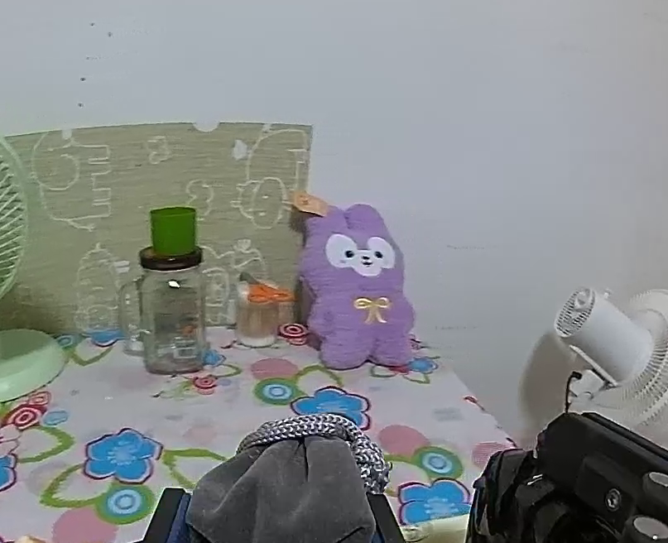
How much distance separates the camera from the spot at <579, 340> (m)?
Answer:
0.71 m
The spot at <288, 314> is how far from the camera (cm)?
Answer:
72 cm
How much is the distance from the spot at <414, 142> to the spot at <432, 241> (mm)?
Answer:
150 mm
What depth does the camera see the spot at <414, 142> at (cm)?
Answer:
71 cm
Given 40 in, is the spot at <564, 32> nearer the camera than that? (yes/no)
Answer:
yes
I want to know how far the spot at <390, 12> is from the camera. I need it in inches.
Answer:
25 in
